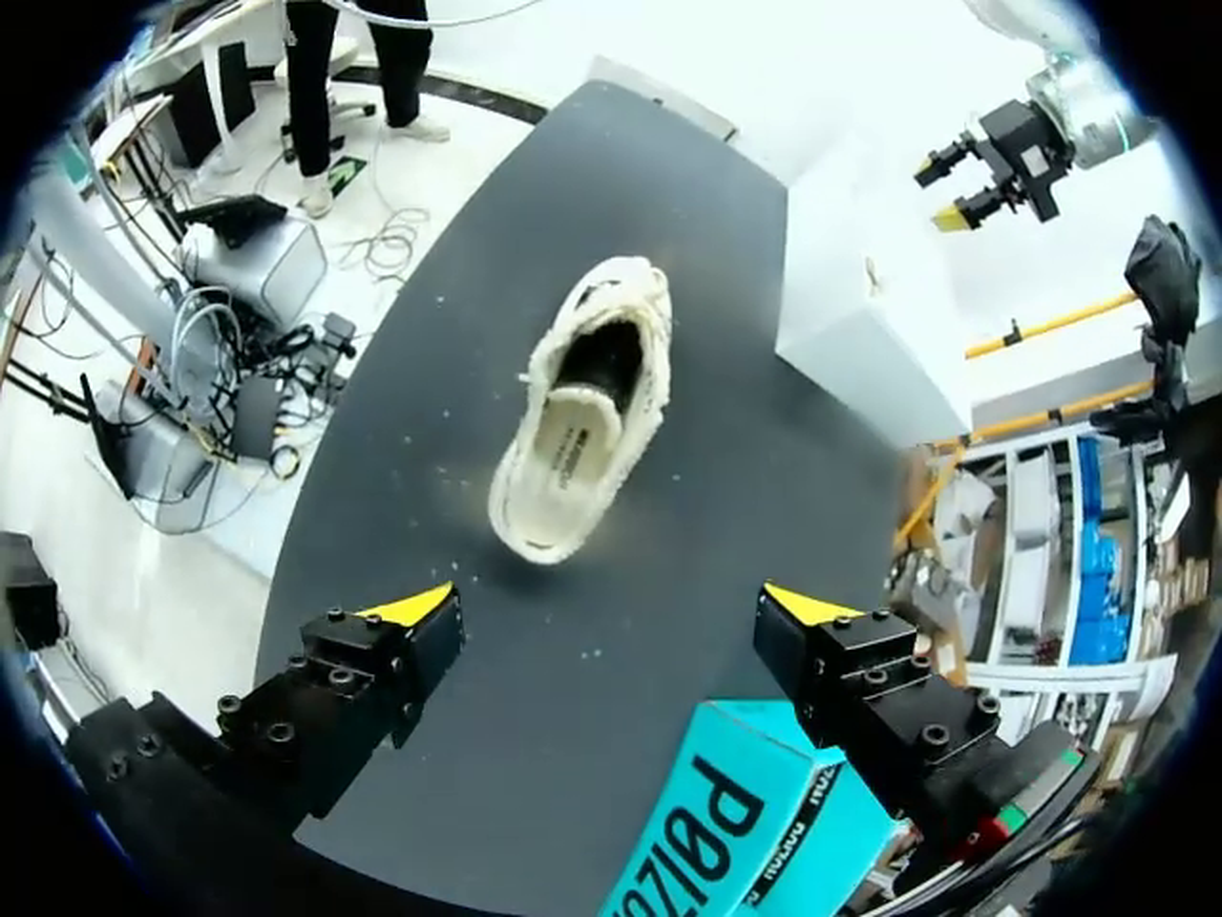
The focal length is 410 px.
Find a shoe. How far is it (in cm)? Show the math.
Pixel: (600, 363)
Edge pixels: (527, 392), (655, 430)
Size in pixels = sqrt((655 - 527)**2 + (430 - 392)**2) = 134 px
Real size ~ 8.4 cm
Depth = focal length * real size / size in pixels = 410 * 8.4 / 134 = 25.7 cm
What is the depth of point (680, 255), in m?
0.411
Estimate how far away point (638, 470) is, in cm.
35.0
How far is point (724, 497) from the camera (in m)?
0.380
